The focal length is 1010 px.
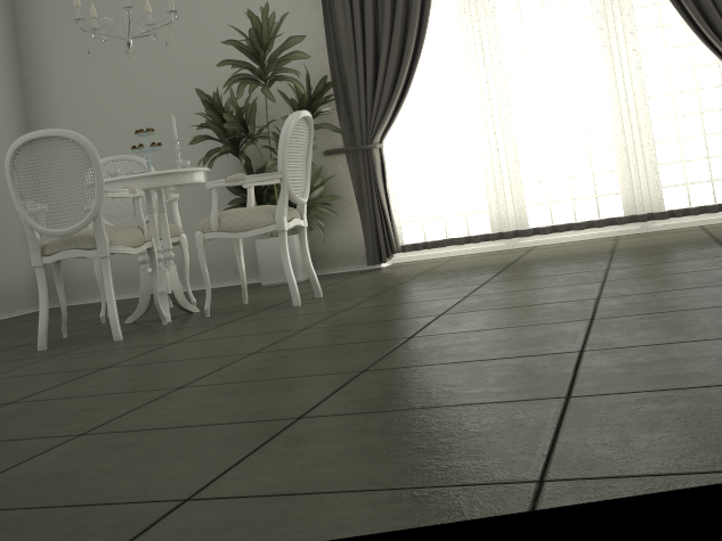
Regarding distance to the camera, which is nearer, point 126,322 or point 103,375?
point 103,375

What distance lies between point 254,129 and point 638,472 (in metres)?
6.00

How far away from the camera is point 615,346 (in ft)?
9.14

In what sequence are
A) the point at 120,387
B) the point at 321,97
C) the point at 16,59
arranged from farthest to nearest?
the point at 16,59 → the point at 321,97 → the point at 120,387

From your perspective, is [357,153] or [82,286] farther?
[82,286]

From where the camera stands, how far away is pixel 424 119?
25.2 ft

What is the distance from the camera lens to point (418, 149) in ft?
25.3

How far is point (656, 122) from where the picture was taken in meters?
7.20

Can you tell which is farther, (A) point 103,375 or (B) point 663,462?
(A) point 103,375

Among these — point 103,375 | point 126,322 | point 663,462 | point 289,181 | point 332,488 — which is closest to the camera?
point 663,462

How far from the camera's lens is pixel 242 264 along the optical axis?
601cm

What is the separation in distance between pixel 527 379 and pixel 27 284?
6.78 meters

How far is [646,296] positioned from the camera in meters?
3.79

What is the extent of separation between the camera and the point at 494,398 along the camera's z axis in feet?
7.62

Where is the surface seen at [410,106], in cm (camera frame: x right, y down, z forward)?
(38, -126, 766)

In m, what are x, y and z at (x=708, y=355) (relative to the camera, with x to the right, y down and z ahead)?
(0.83, 0.20, 2.48)

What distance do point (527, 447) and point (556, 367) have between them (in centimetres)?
77

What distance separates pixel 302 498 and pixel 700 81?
616cm

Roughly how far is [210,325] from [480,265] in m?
2.17

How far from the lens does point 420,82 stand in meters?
7.66

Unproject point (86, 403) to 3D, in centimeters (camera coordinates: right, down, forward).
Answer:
(-83, 40, 305)

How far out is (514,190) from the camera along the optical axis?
24.7 ft

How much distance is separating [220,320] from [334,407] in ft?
9.27
